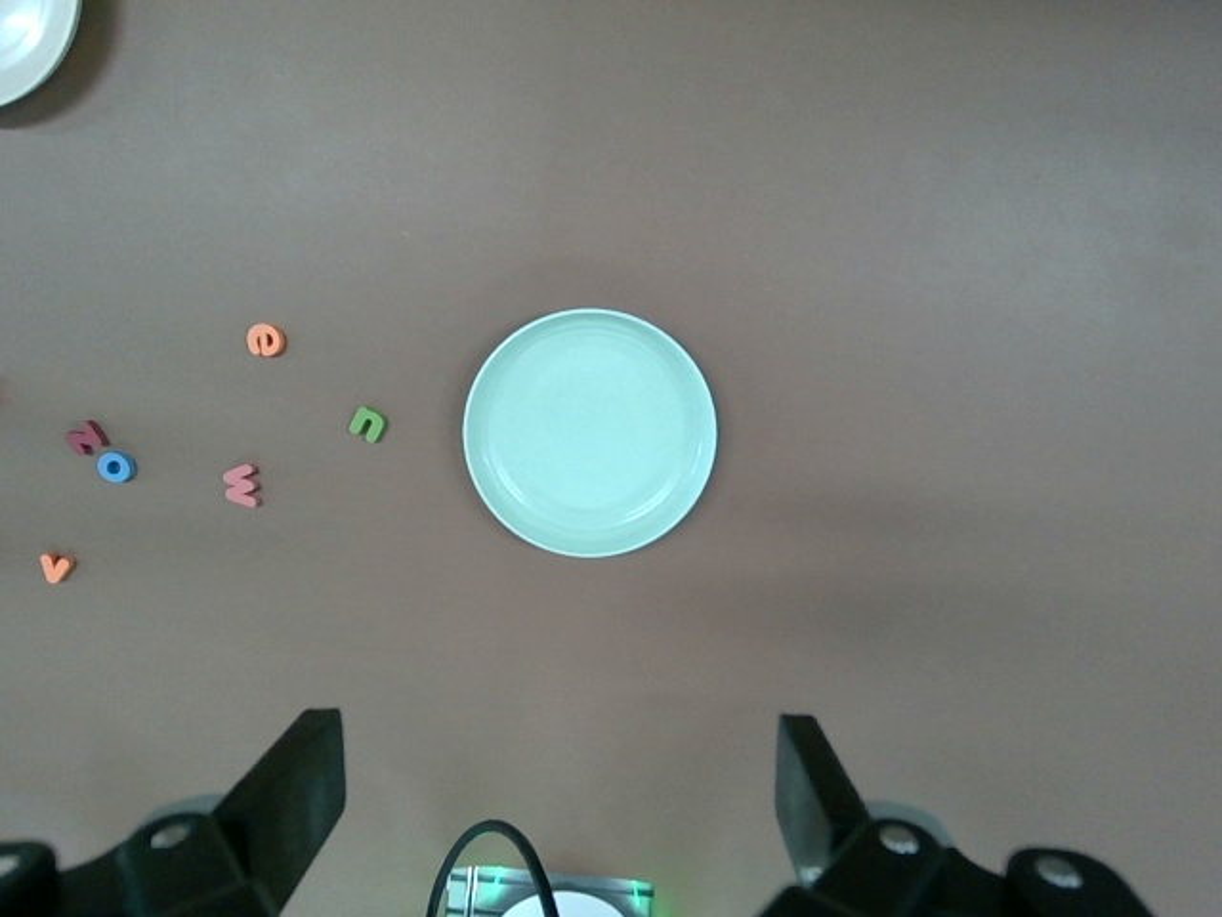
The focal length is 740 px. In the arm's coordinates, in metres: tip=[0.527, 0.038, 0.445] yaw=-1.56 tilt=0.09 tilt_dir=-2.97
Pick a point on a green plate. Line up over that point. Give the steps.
Green plate: at (590, 432)
Where the gripper would land: (588, 425)
Gap right in the image ≈ 0.002 m
Gap up in the image ≈ -0.006 m
Image right, in the arm's axes = (cos(yaw), sin(yaw)) = (cos(-1.56), sin(-1.56)) = (0.011, -1.000)
Image up, in the arm's axes = (-sin(yaw), cos(yaw)) = (1.000, 0.011)
Move = gap right · image right + gap up · image up = 0.002 · (0.011, -1.000) + (-0.006) · (1.000, 0.011) = (-0.006, -0.002) m
Goal = tip + move = (0.527, 0.038) + (-0.006, -0.002) = (0.521, 0.036) m
Length of the move = √((-0.006)² + (-0.002)²) = 0.006 m
Lined up to begin with (within 0.02 m)? 0.006 < 0.02, so yes
